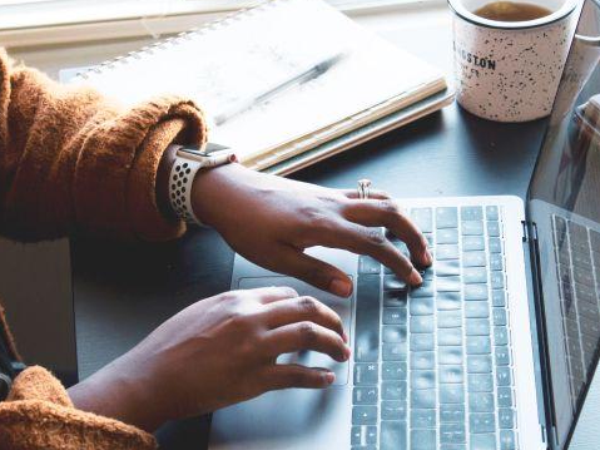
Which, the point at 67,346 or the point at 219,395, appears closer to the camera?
the point at 219,395

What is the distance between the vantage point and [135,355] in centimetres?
74

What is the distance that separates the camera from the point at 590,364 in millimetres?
597

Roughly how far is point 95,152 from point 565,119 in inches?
14.8

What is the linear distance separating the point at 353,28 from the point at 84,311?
411 mm

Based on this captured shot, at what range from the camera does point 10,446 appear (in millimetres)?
648

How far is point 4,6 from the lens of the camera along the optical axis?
126 centimetres

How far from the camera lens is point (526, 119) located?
95 centimetres

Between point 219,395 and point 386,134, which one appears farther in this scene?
point 386,134

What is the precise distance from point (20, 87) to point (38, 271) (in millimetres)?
470

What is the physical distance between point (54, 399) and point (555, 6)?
55cm

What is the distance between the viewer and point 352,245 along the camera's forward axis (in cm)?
81

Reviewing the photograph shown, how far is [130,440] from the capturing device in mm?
679

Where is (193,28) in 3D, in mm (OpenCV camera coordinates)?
(-128, -236, 1252)

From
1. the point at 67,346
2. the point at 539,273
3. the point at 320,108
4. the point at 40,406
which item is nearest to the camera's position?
the point at 40,406

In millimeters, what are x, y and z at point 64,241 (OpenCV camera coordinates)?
(-309, 21, 1364)

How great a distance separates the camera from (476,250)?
825mm

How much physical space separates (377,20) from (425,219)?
1.50ft

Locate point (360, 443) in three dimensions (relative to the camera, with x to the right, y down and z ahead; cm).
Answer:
(4, 14, 68)

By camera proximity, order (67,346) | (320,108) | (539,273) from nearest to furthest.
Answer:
(539,273)
(320,108)
(67,346)

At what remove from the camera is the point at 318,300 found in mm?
805

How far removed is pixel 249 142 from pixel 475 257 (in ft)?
0.78

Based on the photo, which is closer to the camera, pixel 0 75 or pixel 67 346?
pixel 0 75
